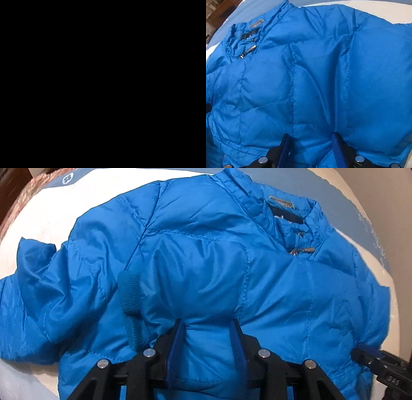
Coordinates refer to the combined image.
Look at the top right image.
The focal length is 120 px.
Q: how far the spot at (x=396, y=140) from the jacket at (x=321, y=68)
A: 9.4 cm
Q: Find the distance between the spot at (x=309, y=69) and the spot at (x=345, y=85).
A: 3.8 cm
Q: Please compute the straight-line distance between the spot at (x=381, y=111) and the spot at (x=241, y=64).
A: 18.6 cm
